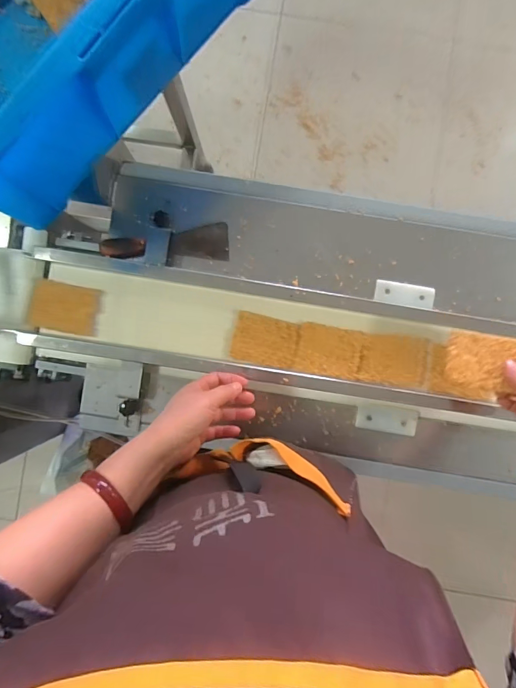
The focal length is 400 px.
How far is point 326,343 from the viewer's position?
1.859 ft

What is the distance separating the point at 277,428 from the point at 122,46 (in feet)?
1.536

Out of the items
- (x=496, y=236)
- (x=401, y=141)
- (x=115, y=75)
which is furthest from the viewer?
(x=401, y=141)

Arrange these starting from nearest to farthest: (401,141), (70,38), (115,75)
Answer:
(70,38) < (115,75) < (401,141)

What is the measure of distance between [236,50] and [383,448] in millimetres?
1307

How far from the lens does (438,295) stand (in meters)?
0.566

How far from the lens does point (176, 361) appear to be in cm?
56.2

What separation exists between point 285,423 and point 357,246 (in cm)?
27.2

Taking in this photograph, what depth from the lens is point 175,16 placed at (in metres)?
0.394

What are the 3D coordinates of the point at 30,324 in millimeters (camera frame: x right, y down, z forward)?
(-327, -28, 581)

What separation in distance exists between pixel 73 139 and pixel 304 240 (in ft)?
1.003

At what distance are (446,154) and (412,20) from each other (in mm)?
447

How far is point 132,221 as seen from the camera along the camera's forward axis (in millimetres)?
579

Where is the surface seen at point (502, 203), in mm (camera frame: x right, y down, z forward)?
(801, -461, 1288)

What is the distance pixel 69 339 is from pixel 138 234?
0.177 meters

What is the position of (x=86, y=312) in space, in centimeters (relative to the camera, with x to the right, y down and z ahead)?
(-24.5, -4.5, 57.6)

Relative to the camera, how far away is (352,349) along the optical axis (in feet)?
1.844

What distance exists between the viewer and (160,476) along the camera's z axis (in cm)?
43.1

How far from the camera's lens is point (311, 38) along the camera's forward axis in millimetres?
1283

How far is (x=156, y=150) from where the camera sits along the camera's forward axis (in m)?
1.295

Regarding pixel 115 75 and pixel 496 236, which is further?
pixel 496 236

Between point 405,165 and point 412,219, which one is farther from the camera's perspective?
point 405,165

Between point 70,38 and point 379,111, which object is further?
point 379,111
